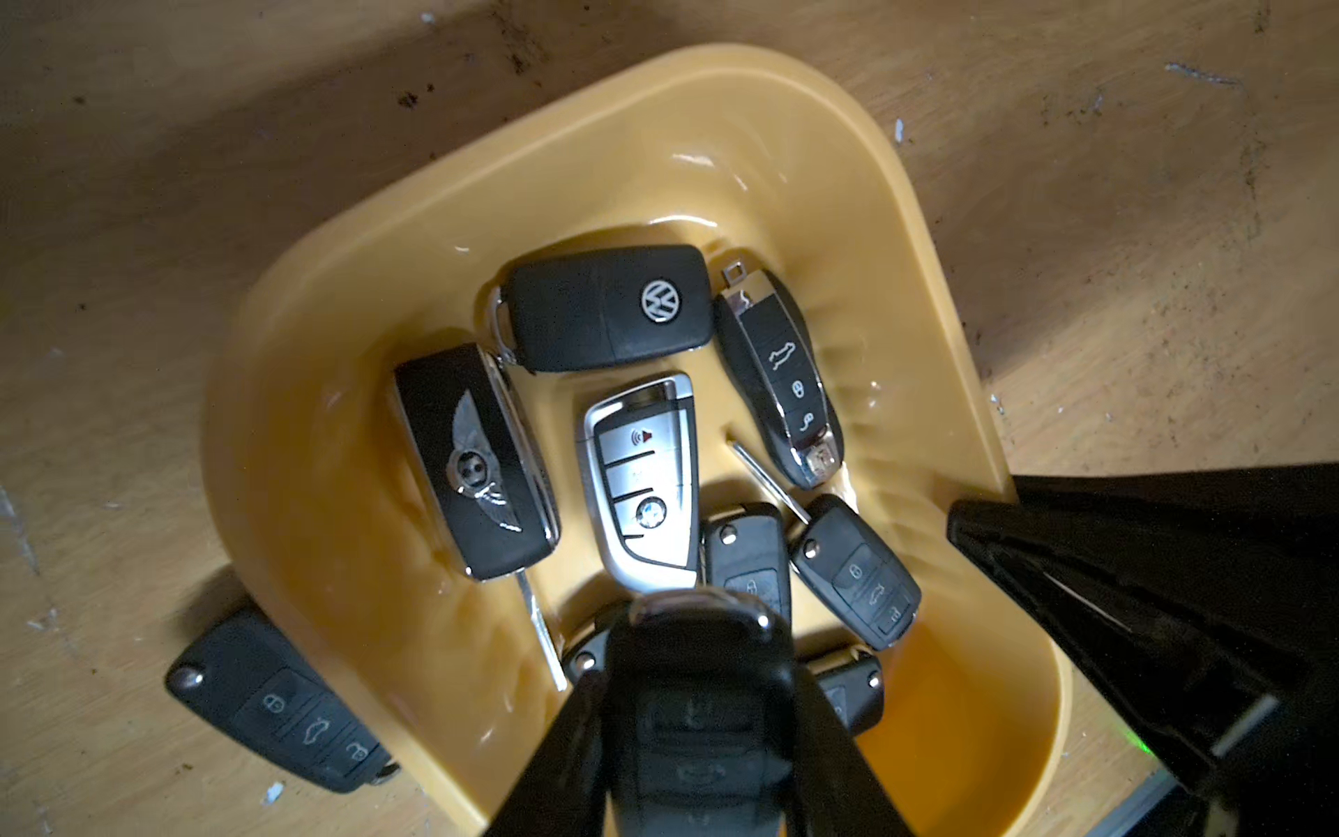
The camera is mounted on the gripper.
The length of the black car key at column 602, row 309 is about seven centimetres.
Seen from the camera, the black car key at column 602, row 309 lies at a depth of fourteen centimetres.
